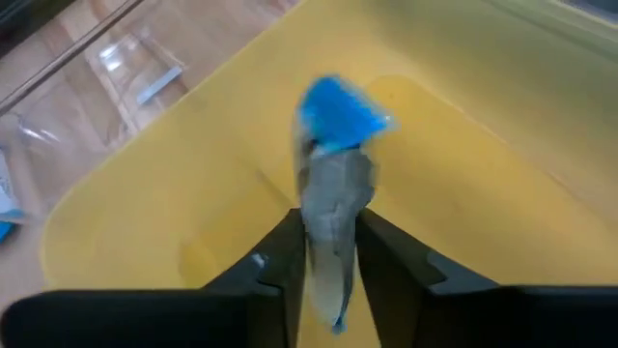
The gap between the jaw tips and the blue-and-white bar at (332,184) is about 2 cm.
